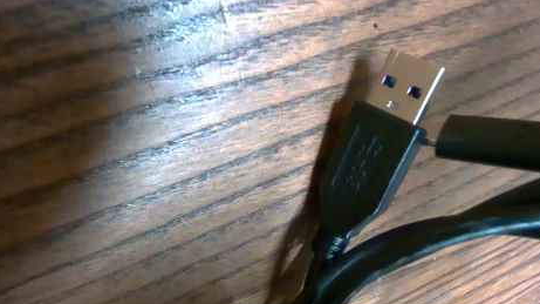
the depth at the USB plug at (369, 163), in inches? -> Approximately 3.3 inches.
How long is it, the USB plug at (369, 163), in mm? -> Approximately 43 millimetres.
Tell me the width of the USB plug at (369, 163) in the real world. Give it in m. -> Approximately 0.017 metres.
